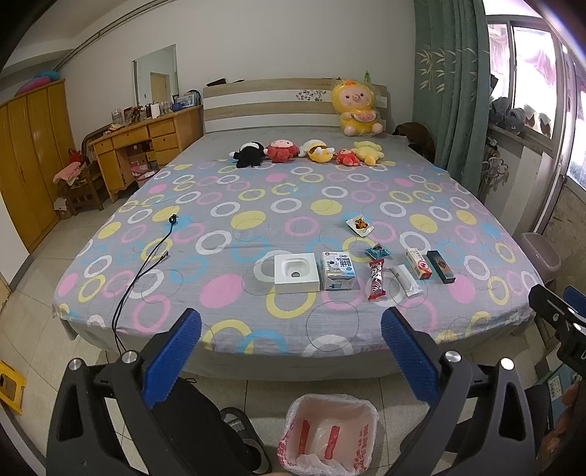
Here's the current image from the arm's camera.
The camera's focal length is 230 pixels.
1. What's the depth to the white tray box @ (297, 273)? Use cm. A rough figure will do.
52 centimetres from the camera.
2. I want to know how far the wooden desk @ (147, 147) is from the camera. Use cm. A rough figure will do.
Looks like 174 centimetres.
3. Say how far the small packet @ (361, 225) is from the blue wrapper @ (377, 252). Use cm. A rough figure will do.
I get 14 centimetres.
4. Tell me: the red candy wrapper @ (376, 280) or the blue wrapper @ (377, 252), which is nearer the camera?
Should be the red candy wrapper.
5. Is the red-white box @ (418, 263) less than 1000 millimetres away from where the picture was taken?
Yep.
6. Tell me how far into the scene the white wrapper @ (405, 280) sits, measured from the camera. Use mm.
The white wrapper @ (405, 280) sits about 473 millimetres away.
